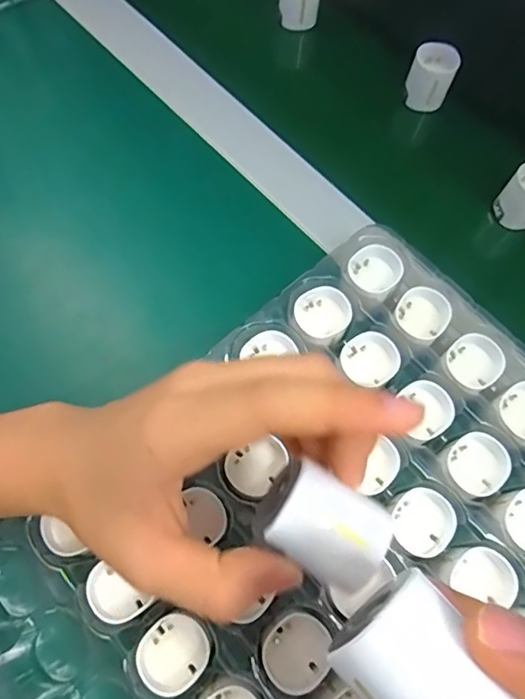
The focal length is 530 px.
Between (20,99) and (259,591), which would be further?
(20,99)

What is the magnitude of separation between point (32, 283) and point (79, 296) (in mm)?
45

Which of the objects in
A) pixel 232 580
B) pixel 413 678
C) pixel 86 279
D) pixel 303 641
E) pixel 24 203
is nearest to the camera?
pixel 413 678

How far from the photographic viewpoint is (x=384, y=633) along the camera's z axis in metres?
0.118

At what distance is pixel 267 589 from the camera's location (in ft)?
0.553

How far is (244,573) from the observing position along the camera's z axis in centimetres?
16.4

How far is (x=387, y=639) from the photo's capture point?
0.117 m

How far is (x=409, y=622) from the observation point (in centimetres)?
11.7

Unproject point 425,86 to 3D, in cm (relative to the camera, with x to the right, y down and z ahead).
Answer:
(12.1, -19.5, 39.6)

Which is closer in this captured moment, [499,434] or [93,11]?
[499,434]

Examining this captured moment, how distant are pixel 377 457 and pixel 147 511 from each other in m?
0.133

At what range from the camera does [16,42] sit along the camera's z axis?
15.54 inches

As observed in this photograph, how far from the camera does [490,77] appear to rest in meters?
0.586

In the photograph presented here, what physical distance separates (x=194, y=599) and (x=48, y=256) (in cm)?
42.1

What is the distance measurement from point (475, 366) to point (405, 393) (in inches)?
1.72

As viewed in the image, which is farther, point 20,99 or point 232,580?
point 20,99

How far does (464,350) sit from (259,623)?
17.5cm

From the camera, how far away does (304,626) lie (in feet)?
0.805

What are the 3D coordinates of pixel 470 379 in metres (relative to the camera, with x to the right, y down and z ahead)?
(0.113, 0.016, 0.289)

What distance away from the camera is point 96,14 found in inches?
16.29

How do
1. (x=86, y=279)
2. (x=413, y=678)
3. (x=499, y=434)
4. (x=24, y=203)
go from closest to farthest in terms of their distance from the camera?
(x=413, y=678) < (x=499, y=434) < (x=24, y=203) < (x=86, y=279)

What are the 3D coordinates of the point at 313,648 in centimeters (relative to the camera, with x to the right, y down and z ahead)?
(2.3, 13.7, 24.4)

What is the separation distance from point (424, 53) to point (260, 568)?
0.376 meters
